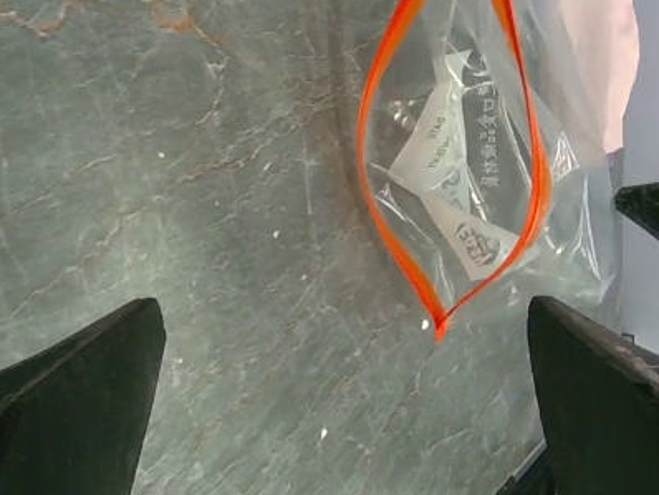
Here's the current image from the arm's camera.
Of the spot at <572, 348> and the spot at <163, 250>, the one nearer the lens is the spot at <572, 348>.
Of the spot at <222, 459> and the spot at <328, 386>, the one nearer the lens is the spot at <222, 459>.
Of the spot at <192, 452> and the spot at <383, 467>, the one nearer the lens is the spot at <192, 452>.
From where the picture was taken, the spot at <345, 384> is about 11.9 inches away.
